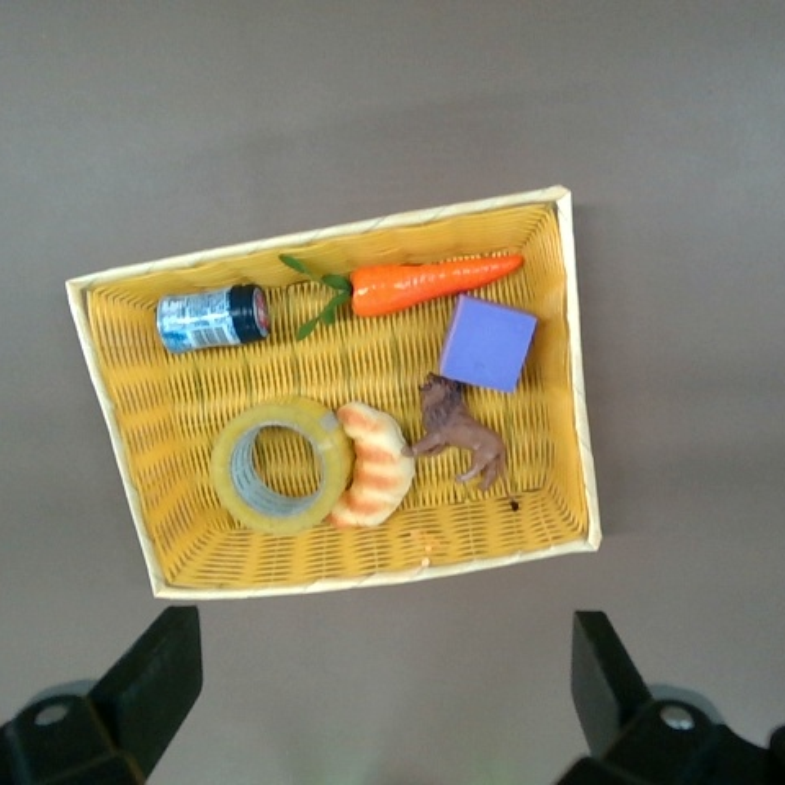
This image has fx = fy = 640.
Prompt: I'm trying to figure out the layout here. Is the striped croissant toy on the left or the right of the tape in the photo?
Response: right

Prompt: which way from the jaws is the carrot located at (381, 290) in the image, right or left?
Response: left

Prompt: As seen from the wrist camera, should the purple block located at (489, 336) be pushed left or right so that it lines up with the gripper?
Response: left

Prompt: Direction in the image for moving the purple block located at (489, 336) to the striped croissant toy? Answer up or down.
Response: down

